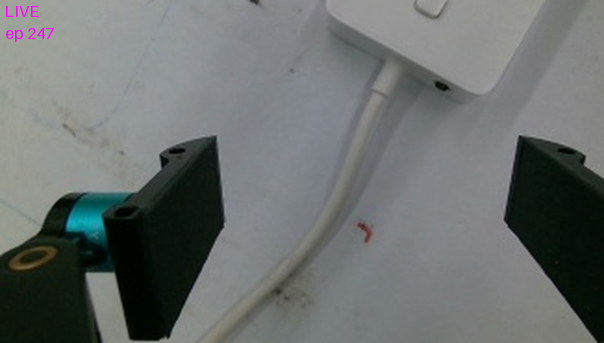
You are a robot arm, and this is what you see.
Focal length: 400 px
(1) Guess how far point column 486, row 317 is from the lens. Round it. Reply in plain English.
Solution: Looks like 0.20 m.
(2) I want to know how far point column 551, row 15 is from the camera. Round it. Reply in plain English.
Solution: The camera is 0.19 m from point column 551, row 15.
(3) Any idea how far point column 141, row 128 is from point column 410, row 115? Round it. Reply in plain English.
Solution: Around 0.14 m, point to point.
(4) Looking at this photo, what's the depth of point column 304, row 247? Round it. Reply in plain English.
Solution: It's about 0.21 m away.
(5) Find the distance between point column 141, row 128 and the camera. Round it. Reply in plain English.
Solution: 0.22 m.
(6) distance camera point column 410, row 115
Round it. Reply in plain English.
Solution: Estimated at 0.20 m.
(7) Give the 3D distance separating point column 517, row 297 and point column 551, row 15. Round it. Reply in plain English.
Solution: approx 0.14 m
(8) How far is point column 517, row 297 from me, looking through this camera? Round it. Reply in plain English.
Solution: Looks like 0.20 m.
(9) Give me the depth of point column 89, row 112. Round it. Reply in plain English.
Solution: Roughly 0.23 m.
